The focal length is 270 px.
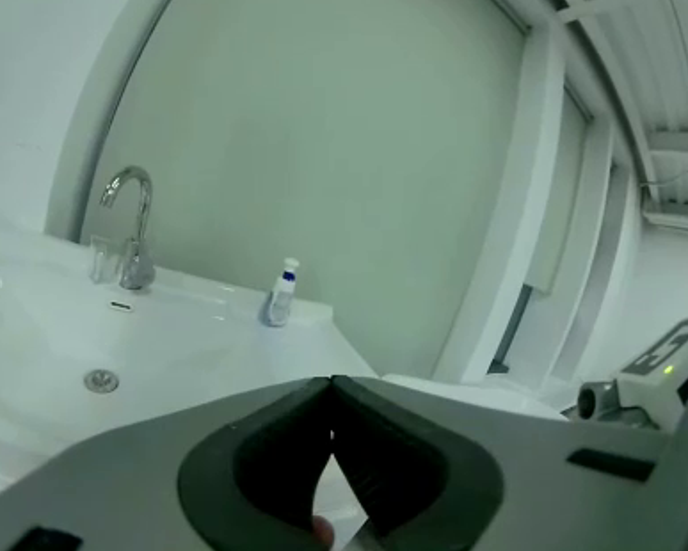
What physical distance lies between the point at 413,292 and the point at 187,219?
85.2 centimetres

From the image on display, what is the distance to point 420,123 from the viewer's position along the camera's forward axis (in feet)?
2.913

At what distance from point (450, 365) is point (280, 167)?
1.128 meters

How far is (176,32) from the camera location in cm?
50.0

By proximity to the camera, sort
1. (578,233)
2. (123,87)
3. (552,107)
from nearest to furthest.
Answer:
(123,87), (552,107), (578,233)

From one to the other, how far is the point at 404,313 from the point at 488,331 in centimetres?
41.8

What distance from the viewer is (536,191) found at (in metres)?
1.061

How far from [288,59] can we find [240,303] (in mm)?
724

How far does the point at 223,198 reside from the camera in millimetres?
696

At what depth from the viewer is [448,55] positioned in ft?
2.826

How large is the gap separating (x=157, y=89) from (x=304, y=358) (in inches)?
31.22

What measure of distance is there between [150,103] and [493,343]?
1.593 metres

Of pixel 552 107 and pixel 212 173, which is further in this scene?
pixel 552 107

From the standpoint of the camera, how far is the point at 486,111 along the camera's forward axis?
100.6 cm

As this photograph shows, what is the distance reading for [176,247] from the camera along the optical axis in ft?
2.224

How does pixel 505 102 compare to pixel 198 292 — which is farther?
pixel 505 102

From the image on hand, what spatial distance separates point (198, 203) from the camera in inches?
26.42

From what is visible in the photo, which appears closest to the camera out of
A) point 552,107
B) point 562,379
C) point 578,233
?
point 552,107

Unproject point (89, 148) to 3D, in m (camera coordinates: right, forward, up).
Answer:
(-0.654, 0.478, 0.319)

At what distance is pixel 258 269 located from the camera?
794 mm

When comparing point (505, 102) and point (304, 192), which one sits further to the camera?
point (505, 102)

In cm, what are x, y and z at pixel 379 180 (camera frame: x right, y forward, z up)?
(12.4, 88.1, 32.5)

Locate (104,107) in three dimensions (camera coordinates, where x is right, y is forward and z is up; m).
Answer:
(-0.618, 0.463, 0.426)
